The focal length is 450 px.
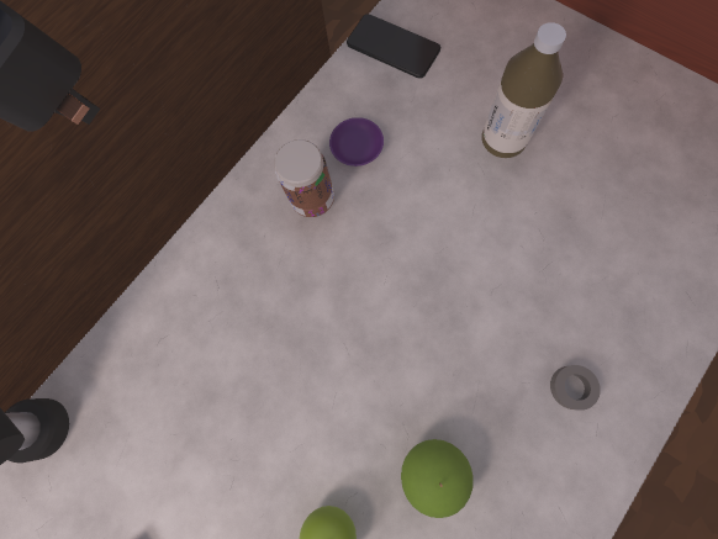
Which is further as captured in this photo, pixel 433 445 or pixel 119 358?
pixel 119 358

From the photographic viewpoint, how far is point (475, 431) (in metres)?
0.584

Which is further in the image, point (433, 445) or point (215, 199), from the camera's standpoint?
point (215, 199)

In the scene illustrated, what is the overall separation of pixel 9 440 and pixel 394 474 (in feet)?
1.470

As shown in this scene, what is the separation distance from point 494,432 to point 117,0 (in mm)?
884

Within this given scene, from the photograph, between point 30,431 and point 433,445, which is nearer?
point 433,445

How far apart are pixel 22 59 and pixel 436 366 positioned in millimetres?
519

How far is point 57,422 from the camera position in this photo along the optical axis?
23.42 inches

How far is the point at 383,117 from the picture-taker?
71.1cm

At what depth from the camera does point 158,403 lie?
24.37 inches

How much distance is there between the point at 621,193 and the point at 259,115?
95.2cm

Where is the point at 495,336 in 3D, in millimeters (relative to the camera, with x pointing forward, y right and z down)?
(613, 185, 90)

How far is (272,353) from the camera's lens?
2.056ft

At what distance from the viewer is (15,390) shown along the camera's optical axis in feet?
3.653

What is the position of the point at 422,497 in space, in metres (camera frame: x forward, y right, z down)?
(0.503, 0.071, 0.252)

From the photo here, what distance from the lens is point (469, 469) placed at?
521 millimetres

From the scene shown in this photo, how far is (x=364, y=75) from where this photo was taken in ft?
2.404
